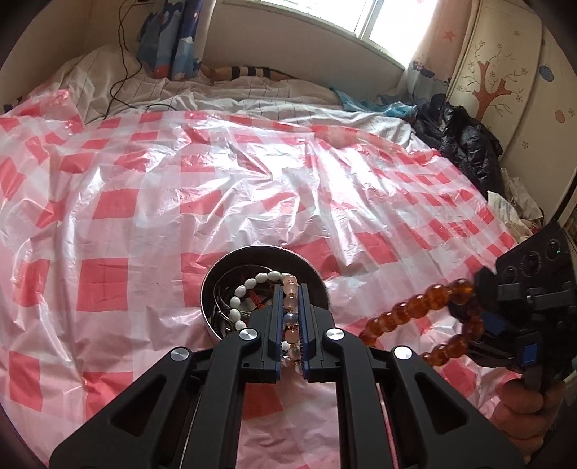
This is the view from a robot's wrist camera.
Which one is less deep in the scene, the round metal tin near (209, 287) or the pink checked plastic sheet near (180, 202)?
The round metal tin is nearer the lens.
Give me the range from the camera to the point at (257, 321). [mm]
Close to 88 millimeters.
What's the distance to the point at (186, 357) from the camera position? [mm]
Around 62 millimeters.
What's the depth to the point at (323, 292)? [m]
It's about 0.171 meters away.
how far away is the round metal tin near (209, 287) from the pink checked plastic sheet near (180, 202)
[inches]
Looks like 5.4 inches.
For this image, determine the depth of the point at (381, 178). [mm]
Depth: 481 millimeters.
